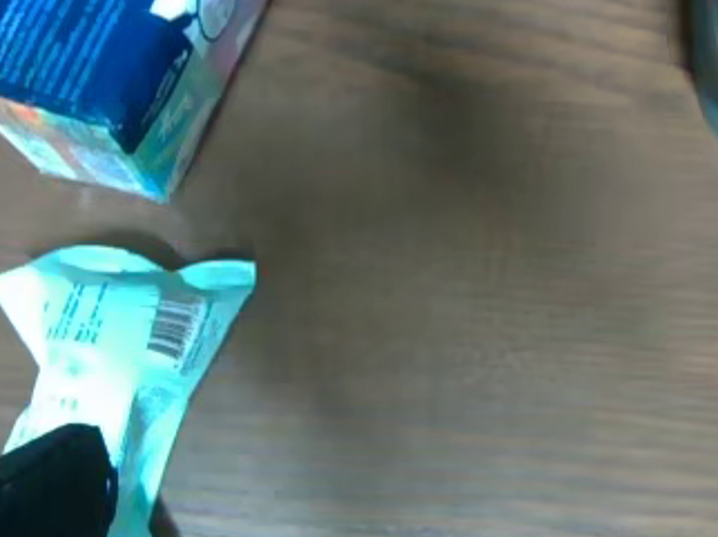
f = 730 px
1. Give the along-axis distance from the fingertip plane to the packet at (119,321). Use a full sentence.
In the gripper's forward direction, the gap from the tips to the packet at (119,321) measures 109 mm.
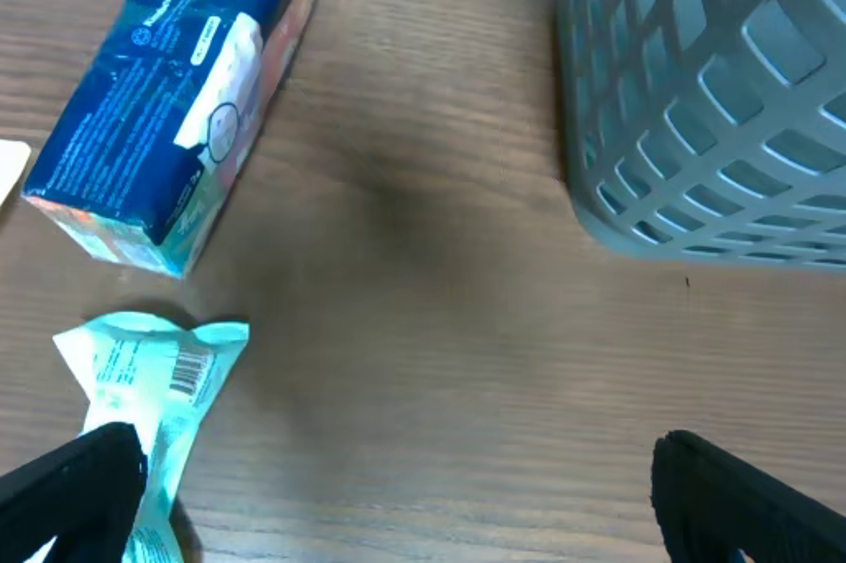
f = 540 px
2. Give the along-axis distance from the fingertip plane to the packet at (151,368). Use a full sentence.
In the gripper's forward direction, the gap from the tips to the packet at (151,368) measures 107 mm.
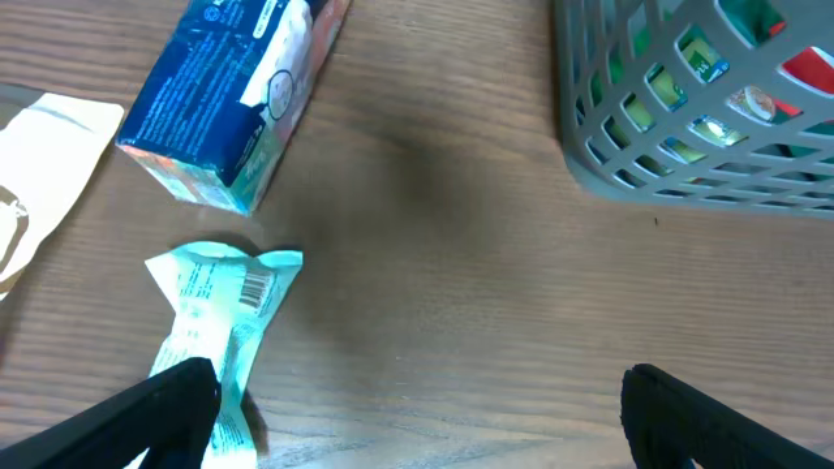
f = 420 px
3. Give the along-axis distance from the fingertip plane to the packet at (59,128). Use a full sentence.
In the gripper's forward direction, the gap from the tips to the packet at (59,128) measures 180 mm.
